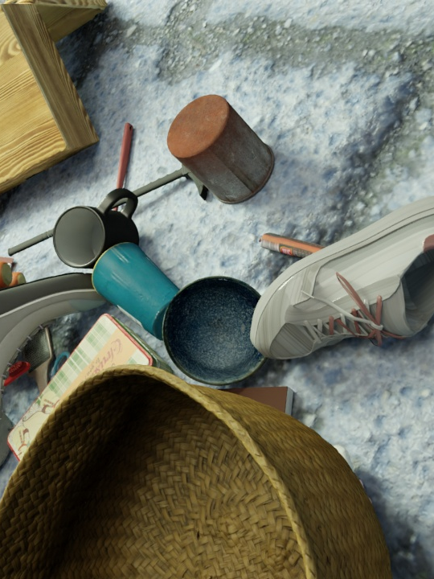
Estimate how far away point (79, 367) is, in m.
0.841
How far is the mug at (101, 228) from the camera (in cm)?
94.0
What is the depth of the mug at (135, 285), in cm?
87.9
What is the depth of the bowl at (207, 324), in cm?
78.2
